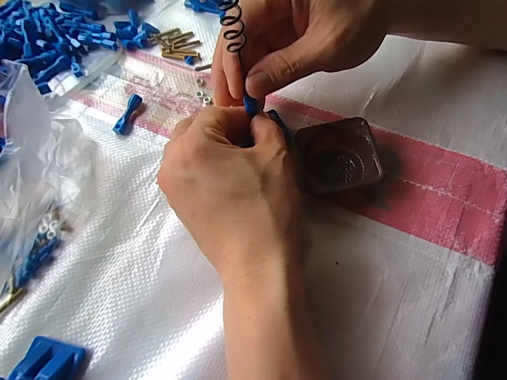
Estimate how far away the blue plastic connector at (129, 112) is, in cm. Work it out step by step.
Edges: (137, 94), (118, 134)
Actual size ≈ 3.8 cm
Size in the image = √((137 - 118)² + (134 - 94)²) = 44 px
Focal length ≈ 320 px
Depth = focal length × actual size / size in the image = 320 × 3.8 / 44 = 27.6 cm
